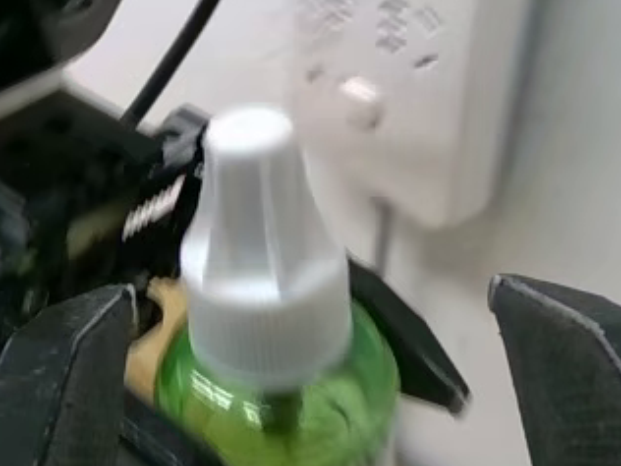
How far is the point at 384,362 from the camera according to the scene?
15.3 centimetres

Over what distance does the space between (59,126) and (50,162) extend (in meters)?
0.01

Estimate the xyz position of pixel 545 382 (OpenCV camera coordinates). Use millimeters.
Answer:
(27, 17, 91)

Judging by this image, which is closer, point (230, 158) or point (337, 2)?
point (230, 158)

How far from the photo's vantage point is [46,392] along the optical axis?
0.231 feet

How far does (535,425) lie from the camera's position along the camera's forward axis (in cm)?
9.3

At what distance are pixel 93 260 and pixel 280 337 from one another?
0.06 meters

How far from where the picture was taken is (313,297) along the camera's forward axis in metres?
0.13

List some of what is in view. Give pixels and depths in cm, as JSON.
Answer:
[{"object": "bottle", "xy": [276, 382], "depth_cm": 13.8}]

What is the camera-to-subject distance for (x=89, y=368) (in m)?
0.08

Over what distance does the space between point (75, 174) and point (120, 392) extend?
8.2 centimetres

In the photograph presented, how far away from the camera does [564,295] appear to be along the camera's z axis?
0.09 meters

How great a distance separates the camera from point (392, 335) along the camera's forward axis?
0.555 ft

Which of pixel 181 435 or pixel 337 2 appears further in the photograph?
pixel 337 2

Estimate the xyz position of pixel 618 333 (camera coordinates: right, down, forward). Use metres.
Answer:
(0.031, 0.010, 0.080)

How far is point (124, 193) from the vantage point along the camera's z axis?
0.553 feet

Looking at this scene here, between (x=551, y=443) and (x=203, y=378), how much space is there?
0.07m
